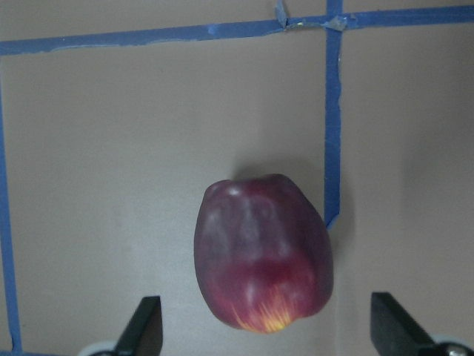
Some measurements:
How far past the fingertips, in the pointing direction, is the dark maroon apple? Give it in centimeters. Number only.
1.8

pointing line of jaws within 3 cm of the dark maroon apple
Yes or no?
Yes.

